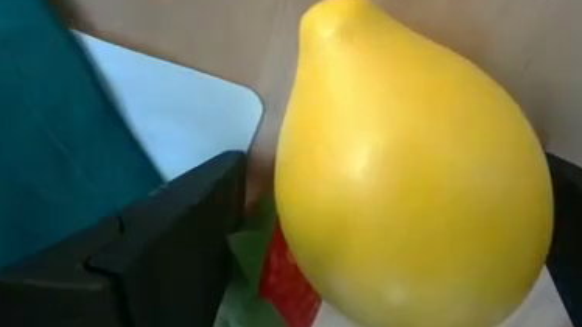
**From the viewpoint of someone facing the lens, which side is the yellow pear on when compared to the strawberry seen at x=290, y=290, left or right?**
Left.

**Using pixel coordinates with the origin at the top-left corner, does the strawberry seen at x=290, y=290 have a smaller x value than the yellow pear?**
Yes.

